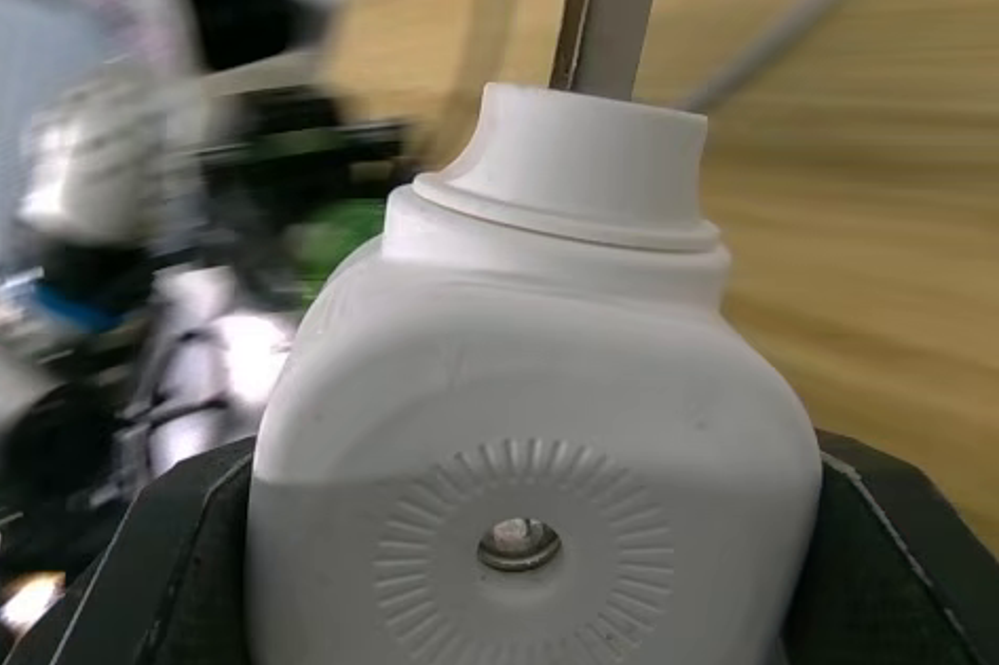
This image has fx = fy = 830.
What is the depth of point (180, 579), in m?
0.07
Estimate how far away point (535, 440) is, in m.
0.08
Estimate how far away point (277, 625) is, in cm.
8.3
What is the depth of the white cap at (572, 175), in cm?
7.7
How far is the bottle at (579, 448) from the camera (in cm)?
8.0
